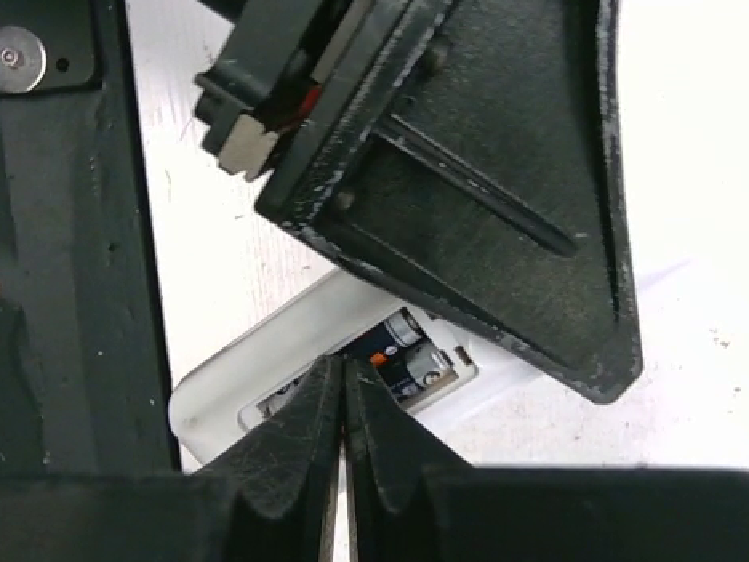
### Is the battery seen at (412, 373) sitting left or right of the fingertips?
right

